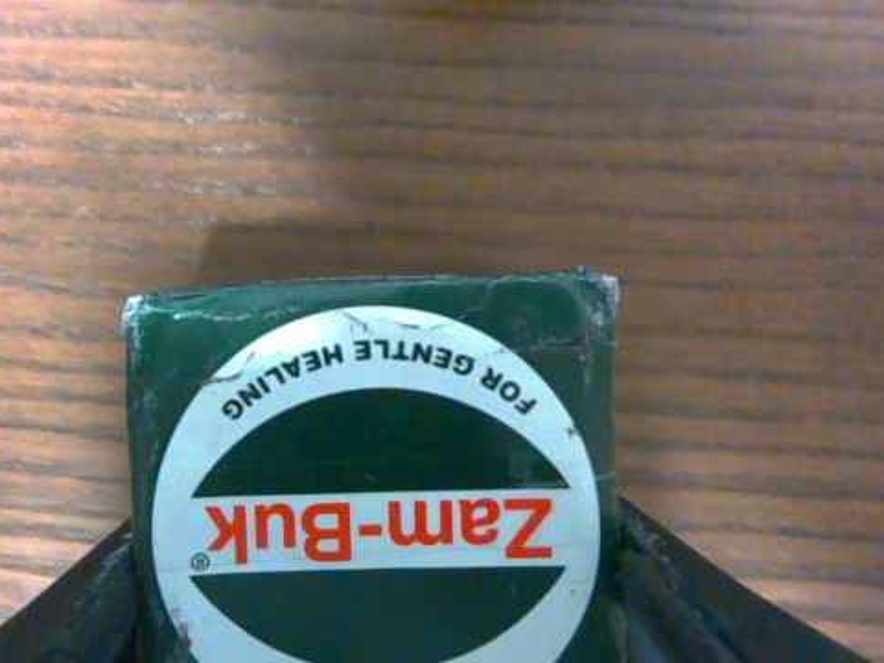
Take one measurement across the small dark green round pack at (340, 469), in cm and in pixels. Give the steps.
True size ≈ 5.8 cm
Edges: (134, 473), (612, 465)
Apparent size = √((612 − 134)² + (473 − 465)²) = 478 px
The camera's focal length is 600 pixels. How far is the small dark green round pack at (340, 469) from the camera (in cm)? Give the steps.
Distance from the camera = focal length × true size ÷ apparent size = 600 × 5.8 ÷ 478 = 7.3 cm
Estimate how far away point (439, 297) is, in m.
0.072
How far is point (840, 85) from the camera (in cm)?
10.7
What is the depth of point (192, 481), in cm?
7.2
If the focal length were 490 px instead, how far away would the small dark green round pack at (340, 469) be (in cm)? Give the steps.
Distance from the camera = focal length × true size ÷ apparent size = 490 × 5.8 ÷ 478 = 5.9 cm
